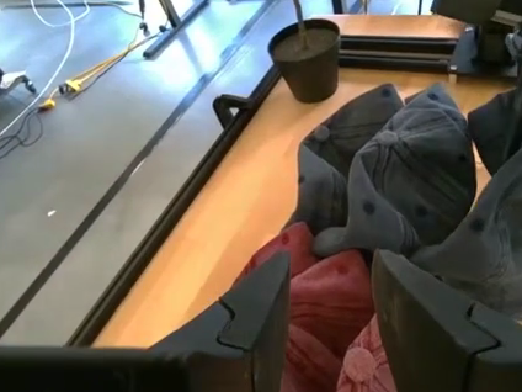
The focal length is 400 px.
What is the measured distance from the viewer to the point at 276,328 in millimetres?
82

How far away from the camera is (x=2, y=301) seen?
178.9 cm

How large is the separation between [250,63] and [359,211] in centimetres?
241.5

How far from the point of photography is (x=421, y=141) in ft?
1.07

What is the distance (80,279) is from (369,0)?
238.2 centimetres

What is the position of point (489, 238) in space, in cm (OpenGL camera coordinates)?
(16.0, -3.0, -26.9)

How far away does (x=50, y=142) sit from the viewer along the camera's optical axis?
251.9 centimetres

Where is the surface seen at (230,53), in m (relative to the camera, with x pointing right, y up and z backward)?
(-0.197, 0.950, -2.692)

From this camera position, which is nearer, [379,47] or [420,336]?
[420,336]

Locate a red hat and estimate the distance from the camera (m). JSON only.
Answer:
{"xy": [316, 289], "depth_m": 0.276}

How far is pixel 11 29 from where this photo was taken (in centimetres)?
388.1

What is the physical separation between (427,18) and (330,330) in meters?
0.70

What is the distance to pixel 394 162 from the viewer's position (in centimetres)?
32.4

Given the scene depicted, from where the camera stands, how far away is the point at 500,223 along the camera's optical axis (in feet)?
0.89

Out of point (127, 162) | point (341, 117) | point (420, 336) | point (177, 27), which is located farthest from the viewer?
point (177, 27)

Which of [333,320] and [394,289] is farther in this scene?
[333,320]

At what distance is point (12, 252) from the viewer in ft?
6.47

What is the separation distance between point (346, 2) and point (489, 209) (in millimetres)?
2707
